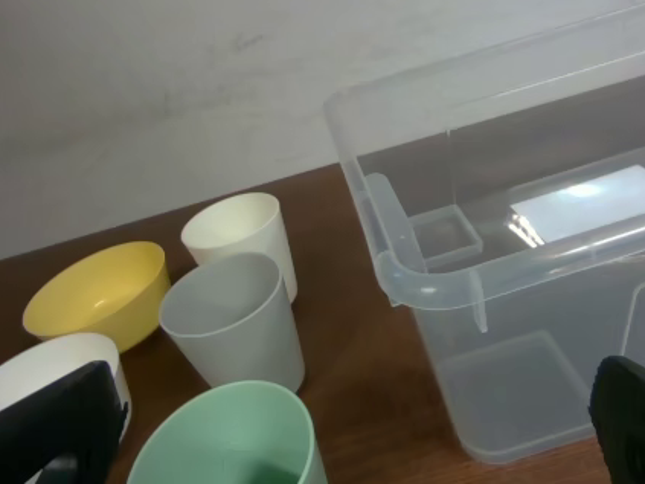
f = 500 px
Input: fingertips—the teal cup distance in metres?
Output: approximately 0.167 m
